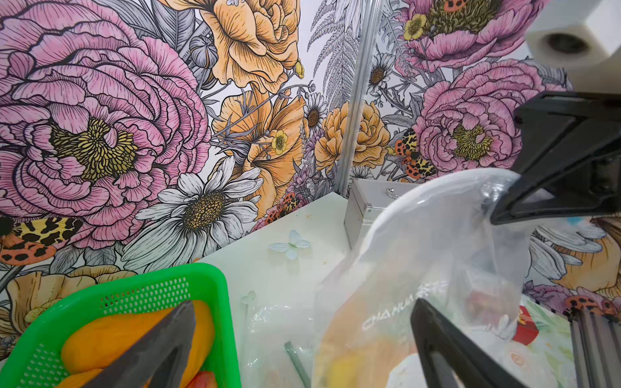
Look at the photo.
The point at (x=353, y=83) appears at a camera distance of 77.8cm.
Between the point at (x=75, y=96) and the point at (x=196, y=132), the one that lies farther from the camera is the point at (x=196, y=132).
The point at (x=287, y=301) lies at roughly 49.9cm from the camera.
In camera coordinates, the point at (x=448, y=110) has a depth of 64.2cm.
